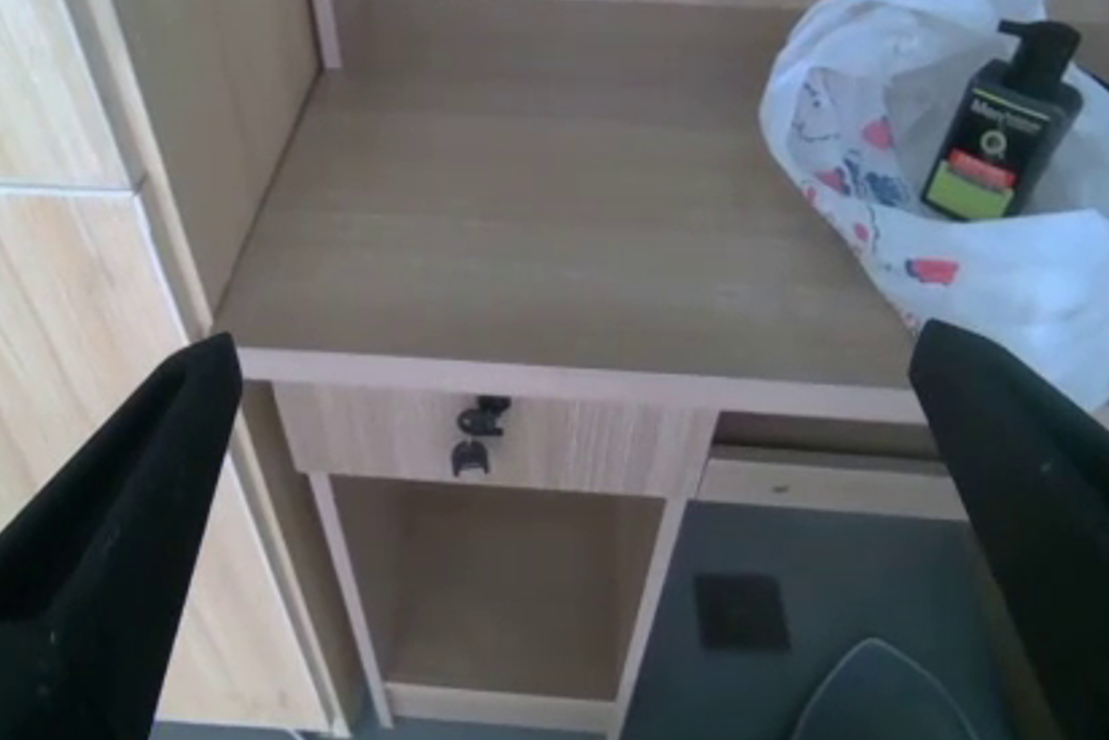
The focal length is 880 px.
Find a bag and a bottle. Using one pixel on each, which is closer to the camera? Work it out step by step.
Bag: at (1032, 275), depth ~ 43.9 cm
Bottle: at (1018, 108), depth ~ 54.5 cm
Compare the depths: 43.9 < 54.5
Closer: bag
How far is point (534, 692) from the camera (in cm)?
95.4
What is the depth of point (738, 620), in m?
1.107
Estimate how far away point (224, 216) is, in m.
0.544
